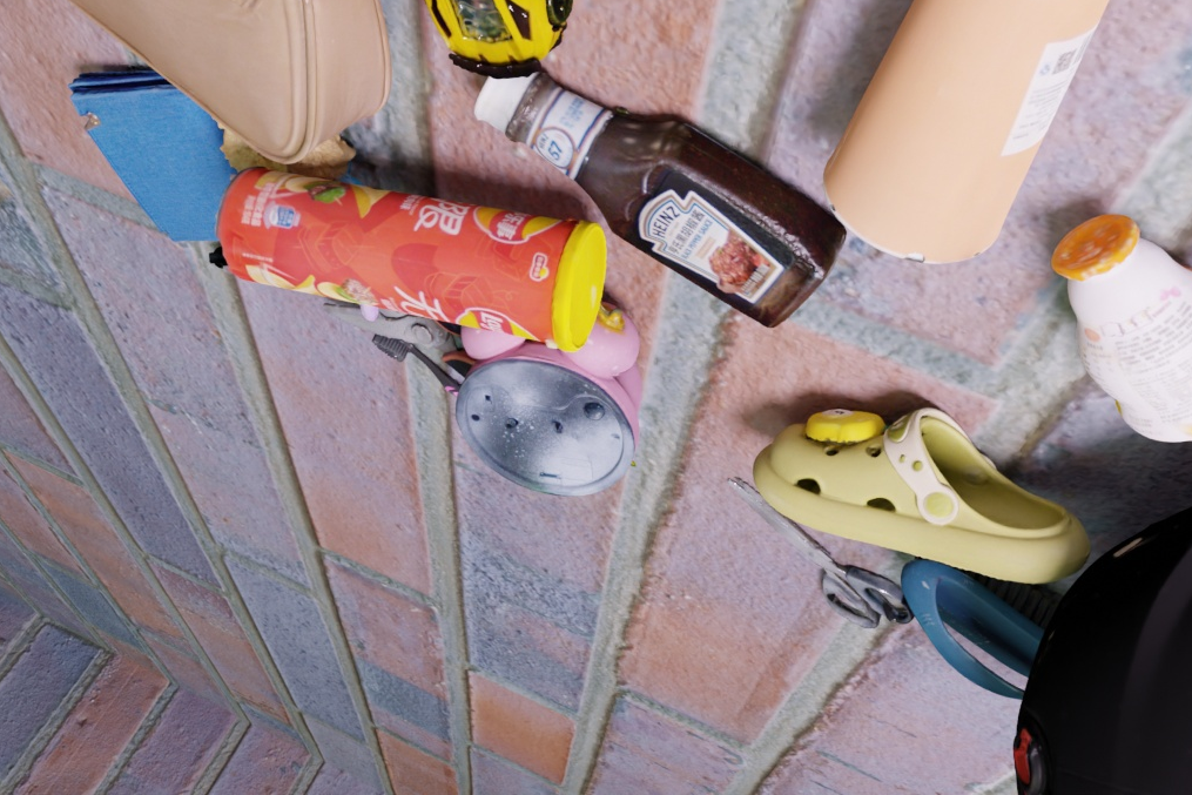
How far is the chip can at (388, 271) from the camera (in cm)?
61.1
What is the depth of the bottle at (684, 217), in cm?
55.3
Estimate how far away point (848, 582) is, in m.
0.779
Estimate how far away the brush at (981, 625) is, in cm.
70.6
